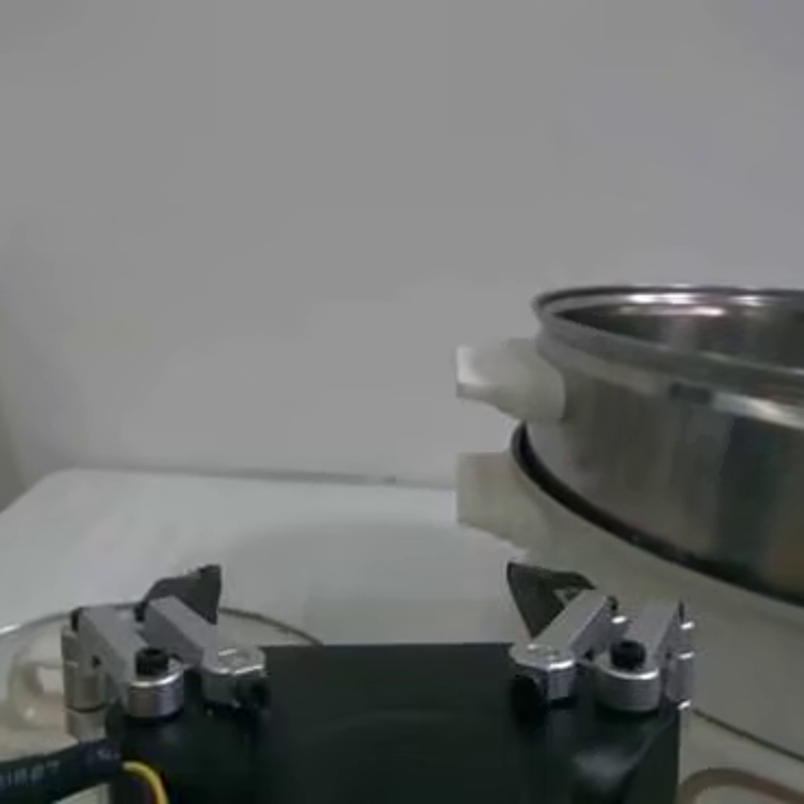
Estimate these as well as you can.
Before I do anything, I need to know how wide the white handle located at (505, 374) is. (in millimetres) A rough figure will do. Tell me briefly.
Probably around 45 mm.
